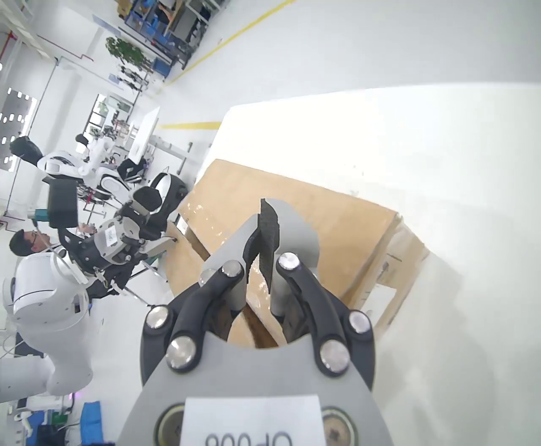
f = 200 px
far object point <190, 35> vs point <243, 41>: point <190, 35>
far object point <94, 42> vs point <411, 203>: point <94, 42>
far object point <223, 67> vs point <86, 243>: point <223, 67>
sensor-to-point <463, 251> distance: 0.2 meters
